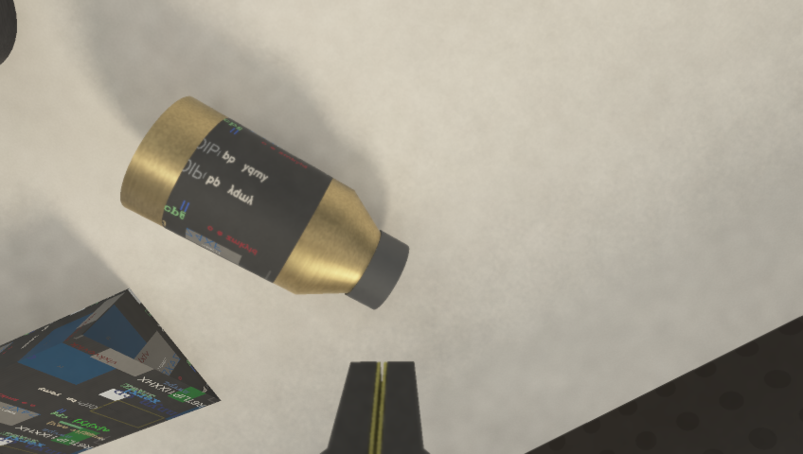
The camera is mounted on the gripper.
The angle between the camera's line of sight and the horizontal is 66°.
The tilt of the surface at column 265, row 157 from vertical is 19°.
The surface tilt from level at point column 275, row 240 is 8°.
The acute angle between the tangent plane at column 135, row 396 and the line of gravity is 65°.
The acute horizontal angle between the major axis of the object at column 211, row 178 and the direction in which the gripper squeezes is 33°.
